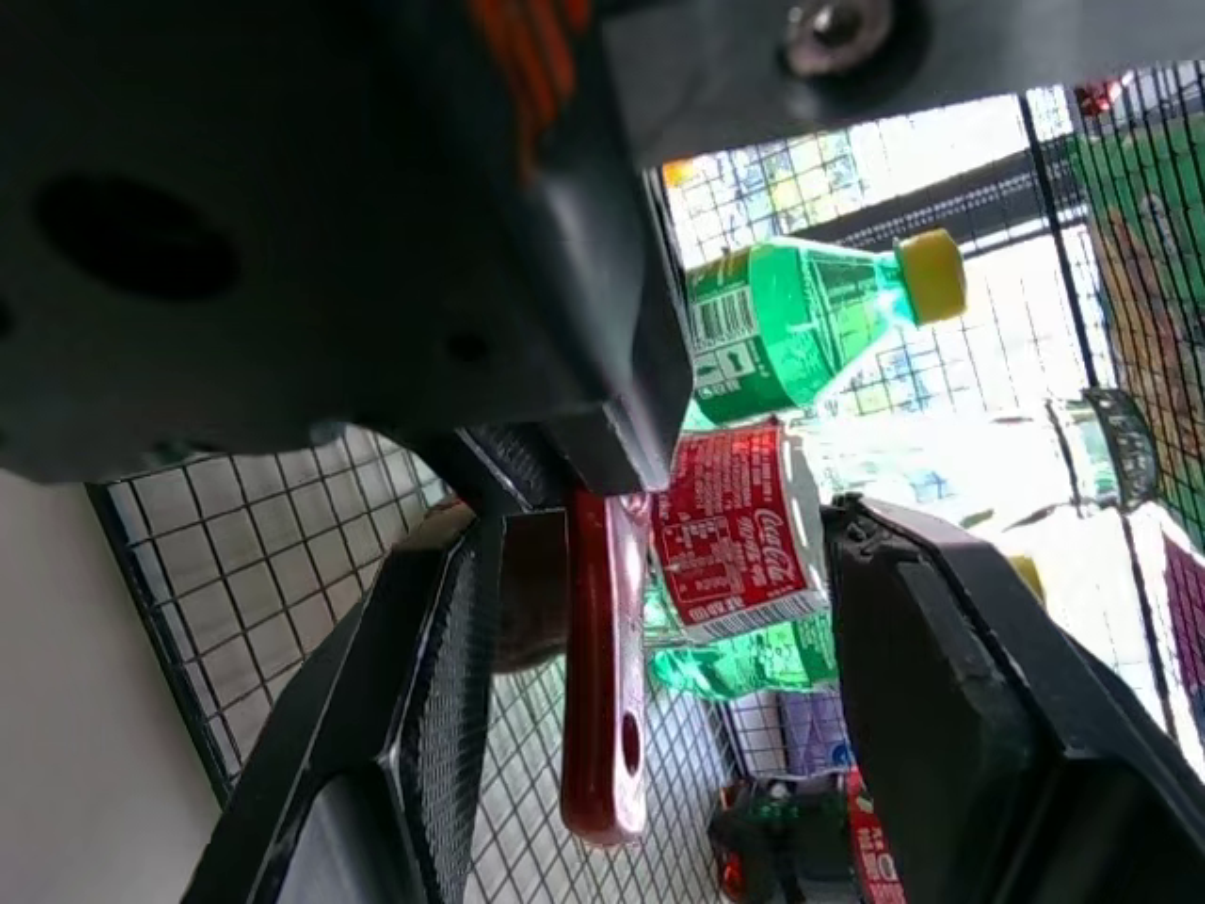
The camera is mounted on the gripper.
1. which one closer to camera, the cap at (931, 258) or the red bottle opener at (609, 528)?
red bottle opener
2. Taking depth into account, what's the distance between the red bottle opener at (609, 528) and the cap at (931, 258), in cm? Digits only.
19.0
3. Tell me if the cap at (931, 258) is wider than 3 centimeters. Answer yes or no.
no
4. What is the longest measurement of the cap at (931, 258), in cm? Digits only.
2.9
